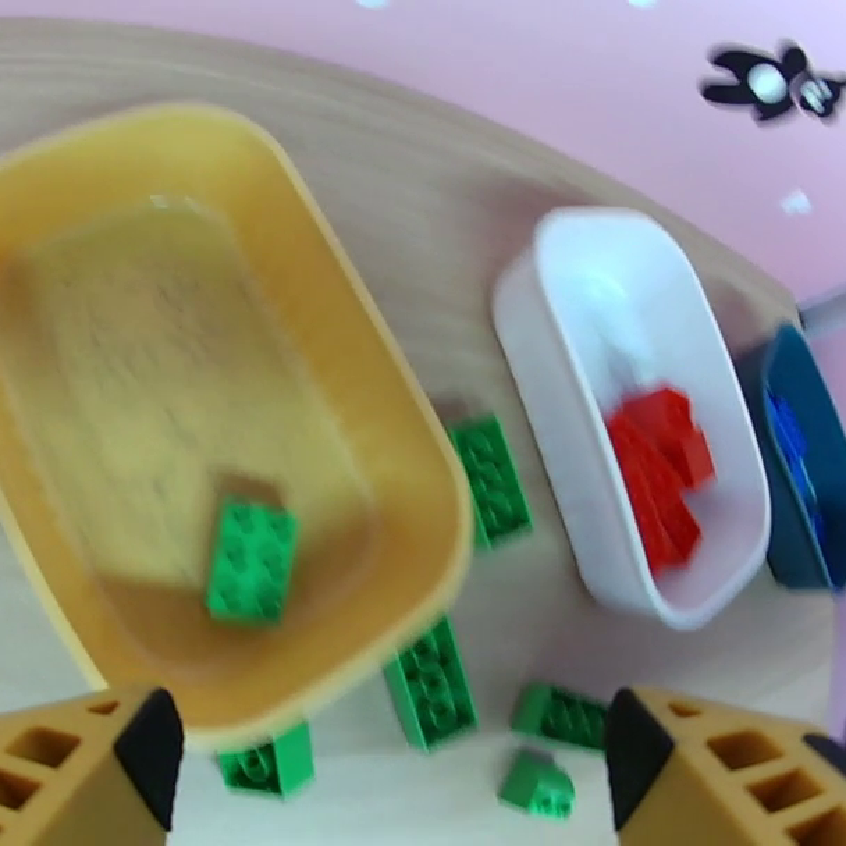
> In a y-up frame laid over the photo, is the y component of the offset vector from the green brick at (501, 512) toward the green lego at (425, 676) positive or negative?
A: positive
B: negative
B: negative
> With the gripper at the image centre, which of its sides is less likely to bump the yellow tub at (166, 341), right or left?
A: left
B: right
B: right
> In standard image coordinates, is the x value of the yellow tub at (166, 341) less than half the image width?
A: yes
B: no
A: yes
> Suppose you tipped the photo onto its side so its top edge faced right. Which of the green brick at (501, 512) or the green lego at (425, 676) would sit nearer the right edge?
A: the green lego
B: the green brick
B: the green brick
